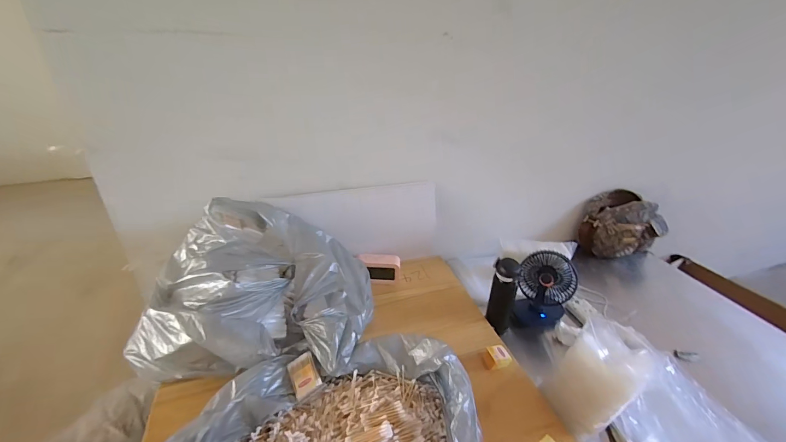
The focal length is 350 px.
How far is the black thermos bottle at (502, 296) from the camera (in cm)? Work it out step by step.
Endpoints: (512, 258), (498, 336)
Physical span ≈ 20.6 cm
Span in pixels = sqrt((512 - 498)^2 + (336 - 258)^2) = 79 px
Distance from the camera = focal length * physical span / span in pixels = 350 * 20.6 / 79 = 91.3 cm
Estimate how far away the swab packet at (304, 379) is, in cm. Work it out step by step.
Endpoints: (296, 358), (309, 394)
Physical span ≈ 7.5 cm
Span in pixels = sqrt((309 - 296)^2 + (394 - 358)^2) = 38 px
Distance from the camera = focal length * physical span / span in pixels = 350 * 7.5 / 38 = 69.1 cm
